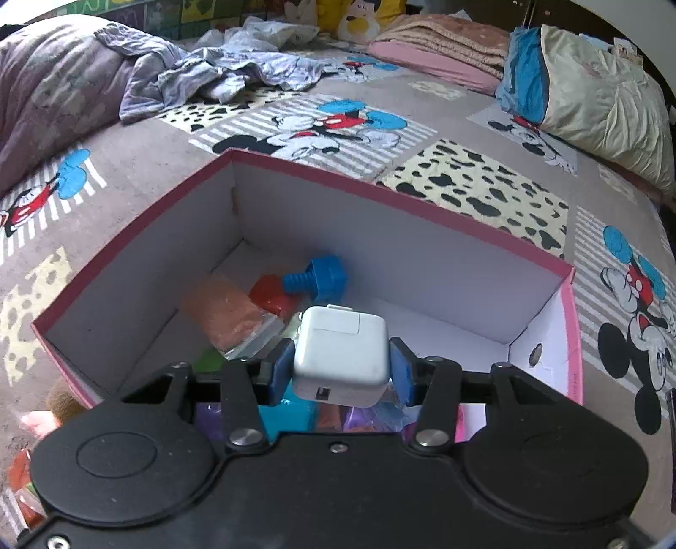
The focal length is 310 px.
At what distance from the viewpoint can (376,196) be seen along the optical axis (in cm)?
21.0

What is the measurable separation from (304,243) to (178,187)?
11.6cm

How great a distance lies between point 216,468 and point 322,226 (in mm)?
213

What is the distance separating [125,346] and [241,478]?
20.6 cm

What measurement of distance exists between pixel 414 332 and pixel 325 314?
0.485 ft

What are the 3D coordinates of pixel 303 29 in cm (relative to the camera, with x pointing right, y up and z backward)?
(-14.8, 99.9, -100.4)

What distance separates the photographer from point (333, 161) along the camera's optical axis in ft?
1.356

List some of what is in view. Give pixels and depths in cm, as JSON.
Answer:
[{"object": "open pink box", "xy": [421, 206], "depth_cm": 20.1}, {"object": "blue toy bolt", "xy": [319, 279], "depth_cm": 24.2}, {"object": "white power adapter", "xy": [340, 357], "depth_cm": 11.7}, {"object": "orange clay bag", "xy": [233, 315], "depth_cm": 20.9}]

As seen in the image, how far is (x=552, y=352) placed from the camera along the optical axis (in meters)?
0.165

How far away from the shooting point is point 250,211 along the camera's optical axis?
0.892 feet

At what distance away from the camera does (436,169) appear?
1.428 ft

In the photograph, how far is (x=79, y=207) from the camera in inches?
13.07

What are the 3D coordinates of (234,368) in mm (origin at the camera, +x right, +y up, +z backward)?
(-31, -28, -87)

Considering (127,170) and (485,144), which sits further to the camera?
(485,144)

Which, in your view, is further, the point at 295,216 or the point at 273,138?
the point at 273,138

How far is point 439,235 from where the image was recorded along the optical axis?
0.678 ft

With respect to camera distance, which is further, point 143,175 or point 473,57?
point 473,57

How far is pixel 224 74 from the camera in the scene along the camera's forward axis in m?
0.610
